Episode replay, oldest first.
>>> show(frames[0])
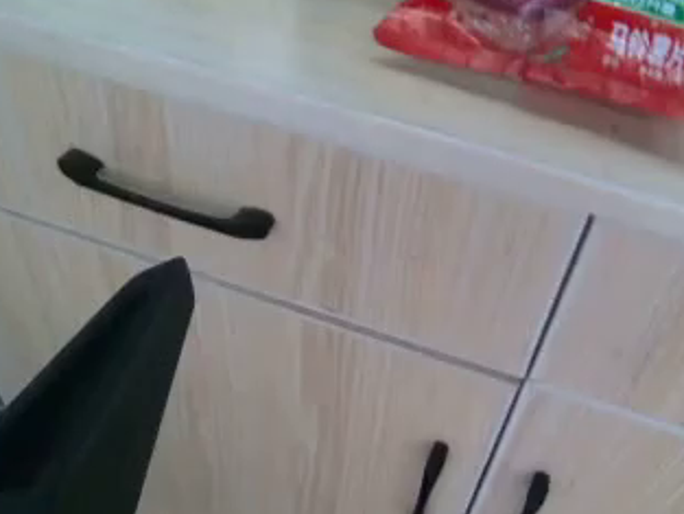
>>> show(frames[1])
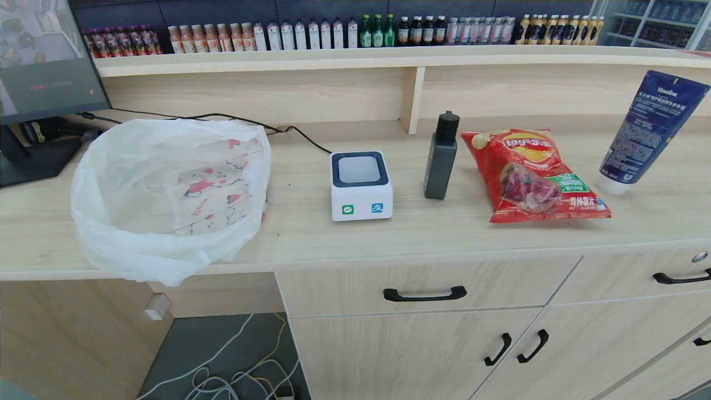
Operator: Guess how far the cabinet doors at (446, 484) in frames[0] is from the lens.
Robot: 0.569 meters
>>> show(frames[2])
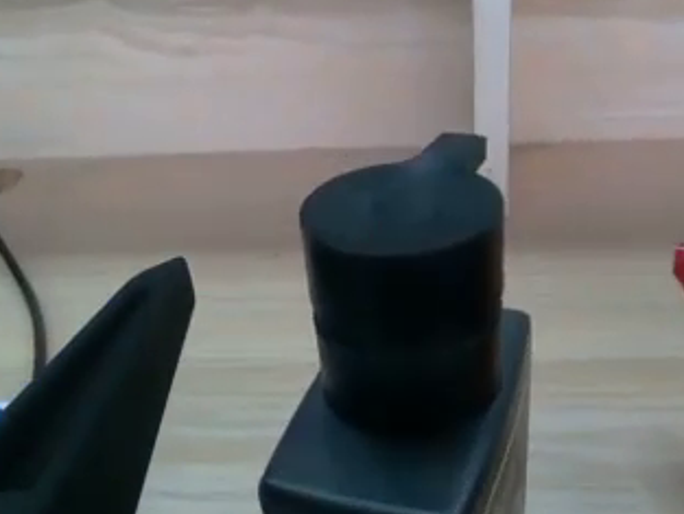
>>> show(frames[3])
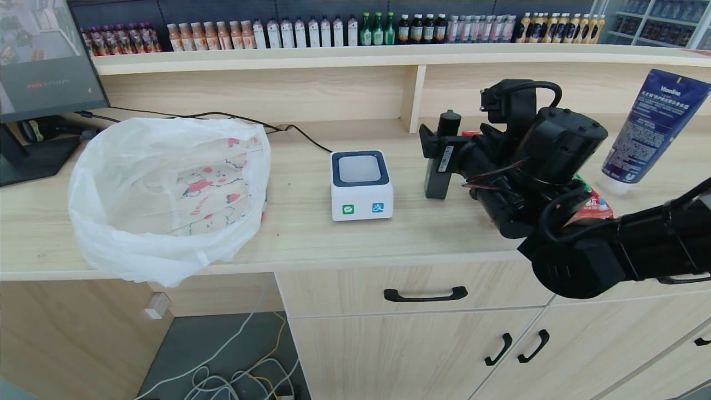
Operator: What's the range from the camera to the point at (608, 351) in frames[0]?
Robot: 0.390 meters
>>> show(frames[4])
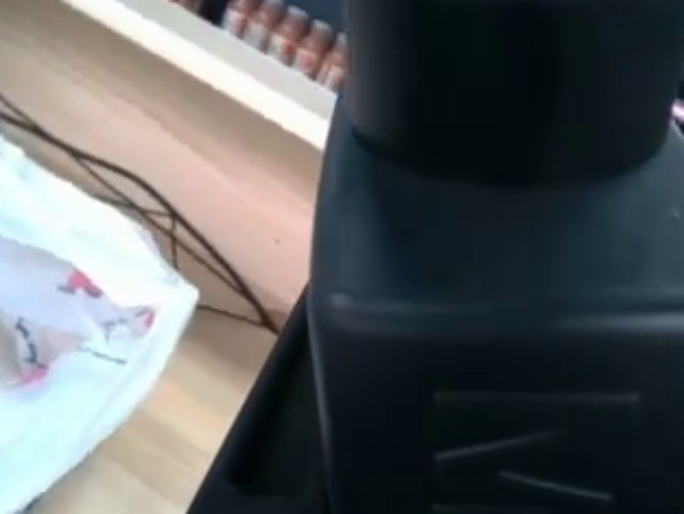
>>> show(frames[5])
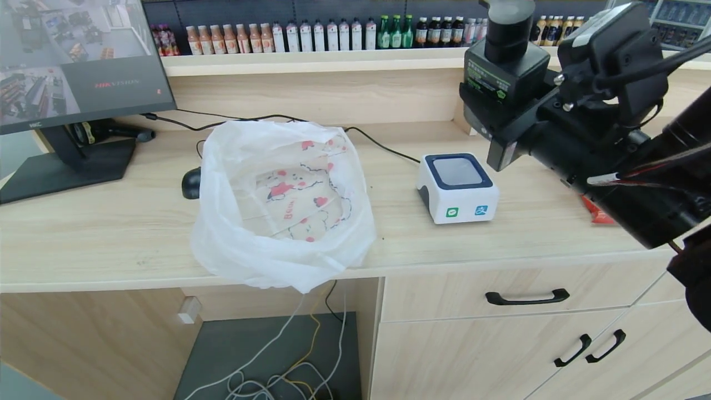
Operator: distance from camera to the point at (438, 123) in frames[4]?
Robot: 0.063 meters
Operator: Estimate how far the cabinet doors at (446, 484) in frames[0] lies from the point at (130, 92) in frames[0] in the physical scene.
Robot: 0.378 meters
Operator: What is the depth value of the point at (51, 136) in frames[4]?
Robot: 0.614 meters
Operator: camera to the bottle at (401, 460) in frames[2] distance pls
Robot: 0.112 meters
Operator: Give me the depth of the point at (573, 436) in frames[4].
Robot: 0.059 meters
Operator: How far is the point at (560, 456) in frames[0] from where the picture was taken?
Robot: 0.481 meters
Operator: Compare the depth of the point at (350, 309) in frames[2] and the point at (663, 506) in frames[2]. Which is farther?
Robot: the point at (663, 506) in frames[2]
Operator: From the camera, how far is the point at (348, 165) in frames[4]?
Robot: 0.070 meters
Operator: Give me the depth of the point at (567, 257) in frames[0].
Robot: 0.352 meters
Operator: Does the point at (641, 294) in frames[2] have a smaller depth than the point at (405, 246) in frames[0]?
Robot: yes
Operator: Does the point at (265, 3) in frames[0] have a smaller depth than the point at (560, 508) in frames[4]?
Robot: no
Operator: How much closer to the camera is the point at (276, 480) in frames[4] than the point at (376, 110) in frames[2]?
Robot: 0.389 meters
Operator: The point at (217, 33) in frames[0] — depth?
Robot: 0.393 meters
